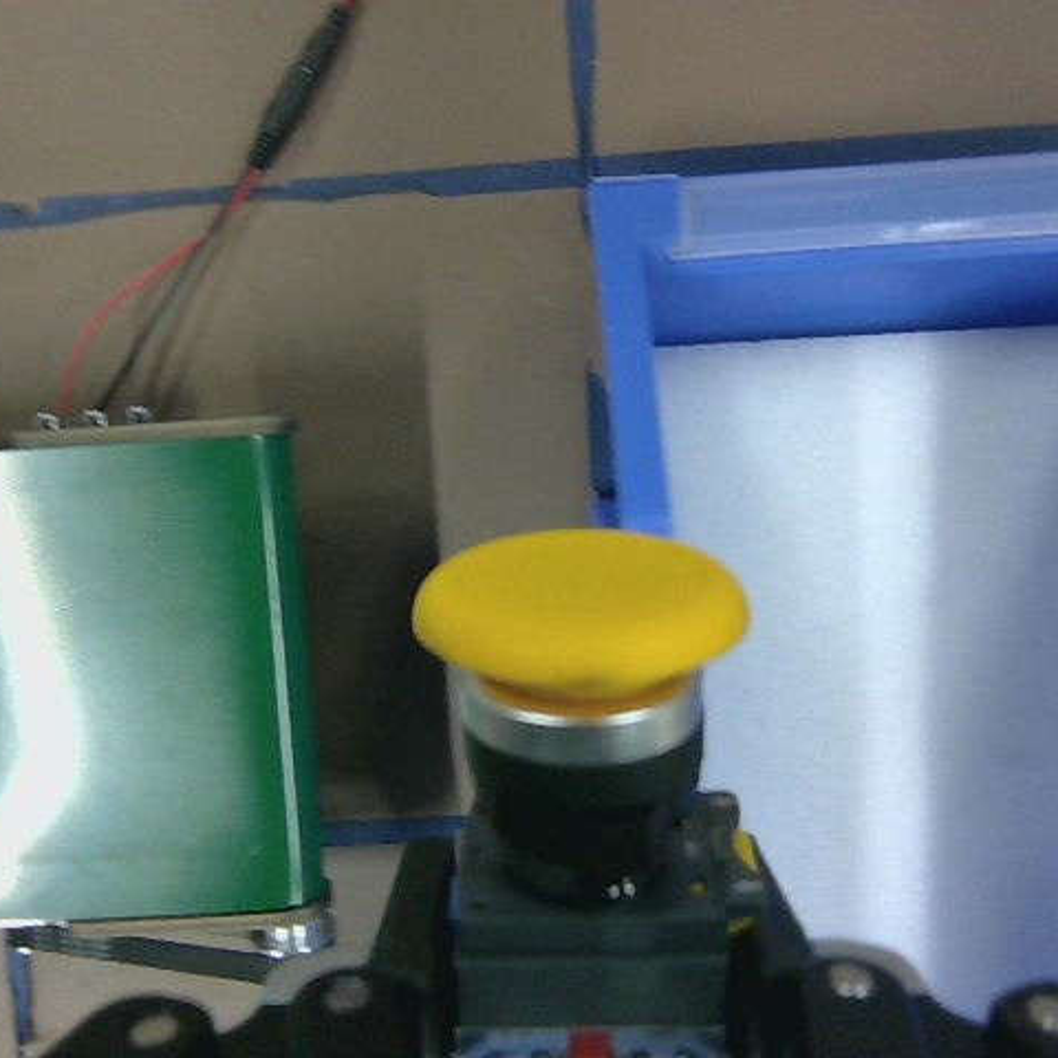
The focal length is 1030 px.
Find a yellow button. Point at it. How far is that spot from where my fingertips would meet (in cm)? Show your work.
Where the fingertips would meet: pixel (575, 898), depth ≈ 16.0 cm
Yellow button: pixel (580, 616), depth ≈ 12.9 cm
Ahead = object depth - fingertip depth = 12.9 - 16.0 = -3.1 cm
Right of the fingertips ≈ -0.2 cm
Down from the fingertips ≈ -4.7 cm
Total distance = sqrt(ahead^2 + right^2 + down^2) = sqrt((-3.1)^2 + (-0.2)^2 + (-4.7)^2) = 5.6 cm
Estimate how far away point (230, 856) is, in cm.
32.1
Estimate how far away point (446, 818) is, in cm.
39.1
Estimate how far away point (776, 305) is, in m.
0.314
